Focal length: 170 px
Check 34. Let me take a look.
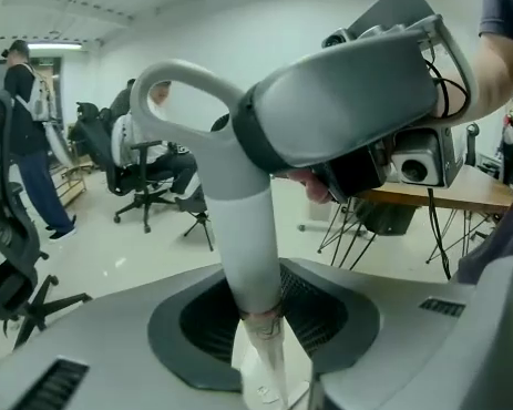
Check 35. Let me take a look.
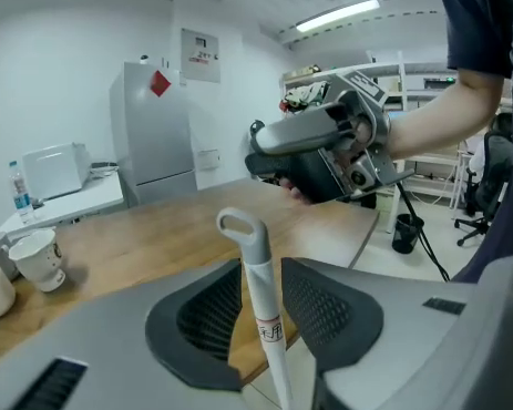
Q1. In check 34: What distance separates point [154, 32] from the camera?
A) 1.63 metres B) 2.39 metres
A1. A

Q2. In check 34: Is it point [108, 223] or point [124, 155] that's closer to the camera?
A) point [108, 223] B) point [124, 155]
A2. B

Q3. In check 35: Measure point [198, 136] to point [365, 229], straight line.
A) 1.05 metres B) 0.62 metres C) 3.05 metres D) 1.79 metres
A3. D

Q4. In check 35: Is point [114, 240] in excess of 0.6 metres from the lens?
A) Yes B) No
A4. B

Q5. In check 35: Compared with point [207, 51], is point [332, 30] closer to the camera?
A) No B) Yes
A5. A

